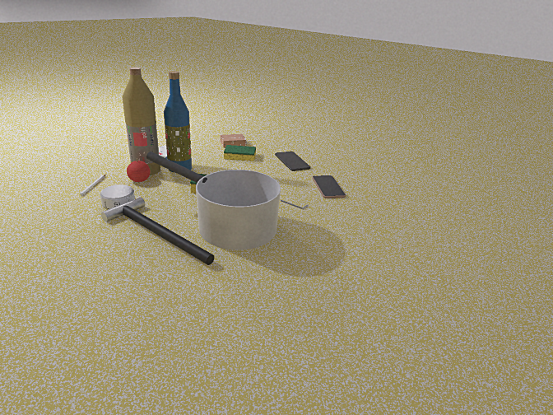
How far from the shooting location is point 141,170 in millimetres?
1161

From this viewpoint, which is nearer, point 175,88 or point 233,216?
point 233,216

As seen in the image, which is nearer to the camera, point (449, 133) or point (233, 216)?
point (233, 216)

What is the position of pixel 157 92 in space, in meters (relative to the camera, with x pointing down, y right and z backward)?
(-0.612, -0.634, -2.132)

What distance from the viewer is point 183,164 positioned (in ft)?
4.130

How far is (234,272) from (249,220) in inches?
4.74

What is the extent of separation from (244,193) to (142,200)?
0.269m

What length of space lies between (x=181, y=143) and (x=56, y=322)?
0.663 m

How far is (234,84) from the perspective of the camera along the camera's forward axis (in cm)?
241.0

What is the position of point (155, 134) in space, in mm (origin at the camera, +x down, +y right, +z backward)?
(-219, -365, -1202)

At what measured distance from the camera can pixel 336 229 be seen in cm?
102.5

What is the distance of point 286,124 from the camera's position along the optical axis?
1.771 metres

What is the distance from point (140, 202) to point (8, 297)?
14.88 inches

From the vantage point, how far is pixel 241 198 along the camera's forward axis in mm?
1071

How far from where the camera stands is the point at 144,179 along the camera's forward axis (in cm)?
118.2

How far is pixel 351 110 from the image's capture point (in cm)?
203.8

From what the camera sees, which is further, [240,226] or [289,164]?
[289,164]

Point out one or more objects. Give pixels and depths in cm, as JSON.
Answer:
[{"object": "phone", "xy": [292, 160], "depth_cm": 138.6}, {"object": "sponge", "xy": [239, 152], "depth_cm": 137.1}, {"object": "bottle", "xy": [140, 120], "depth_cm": 115.0}, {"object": "pot", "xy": [232, 192], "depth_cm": 106.0}]
